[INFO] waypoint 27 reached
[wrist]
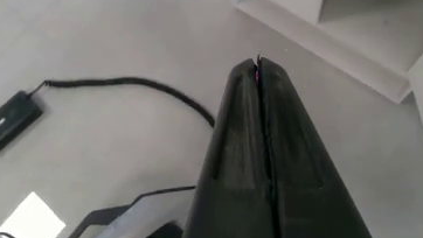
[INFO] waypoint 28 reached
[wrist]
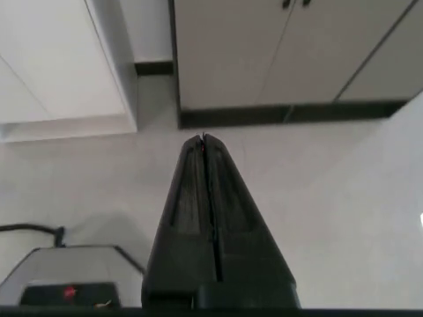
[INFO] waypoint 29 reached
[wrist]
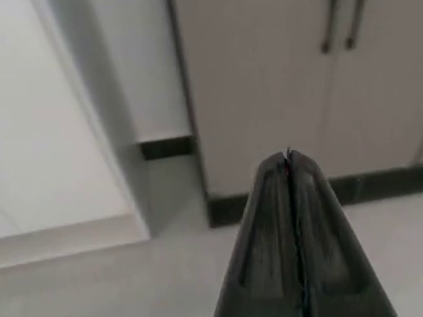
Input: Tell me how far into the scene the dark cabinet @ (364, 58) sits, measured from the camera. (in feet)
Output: 2.7
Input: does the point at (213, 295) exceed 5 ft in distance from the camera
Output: No.
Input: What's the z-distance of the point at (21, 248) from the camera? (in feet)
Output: 4.0
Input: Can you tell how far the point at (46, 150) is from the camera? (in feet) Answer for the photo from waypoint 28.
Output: 3.6
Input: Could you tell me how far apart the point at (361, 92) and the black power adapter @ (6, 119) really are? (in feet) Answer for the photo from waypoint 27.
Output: 3.6
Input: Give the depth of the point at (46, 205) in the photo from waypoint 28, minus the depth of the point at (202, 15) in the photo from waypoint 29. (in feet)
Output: 1.1
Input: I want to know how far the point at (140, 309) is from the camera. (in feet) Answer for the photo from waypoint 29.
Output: 3.6
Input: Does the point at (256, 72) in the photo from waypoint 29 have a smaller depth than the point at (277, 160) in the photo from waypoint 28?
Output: Yes.
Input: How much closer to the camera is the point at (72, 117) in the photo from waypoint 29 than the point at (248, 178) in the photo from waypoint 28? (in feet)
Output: 0.9
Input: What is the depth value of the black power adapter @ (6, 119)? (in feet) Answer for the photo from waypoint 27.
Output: 4.0
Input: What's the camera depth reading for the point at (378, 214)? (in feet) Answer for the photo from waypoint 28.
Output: 3.6
